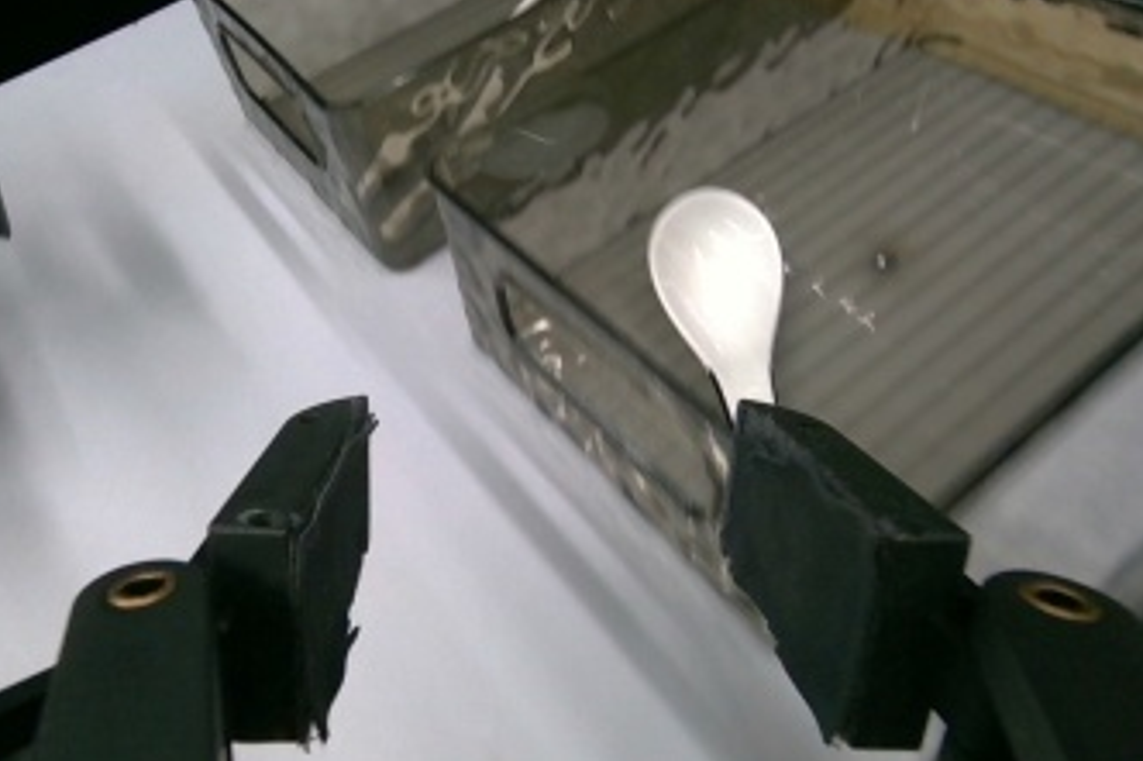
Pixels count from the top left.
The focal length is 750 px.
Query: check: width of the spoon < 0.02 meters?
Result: no
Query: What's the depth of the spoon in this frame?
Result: It's 0.244 meters away.
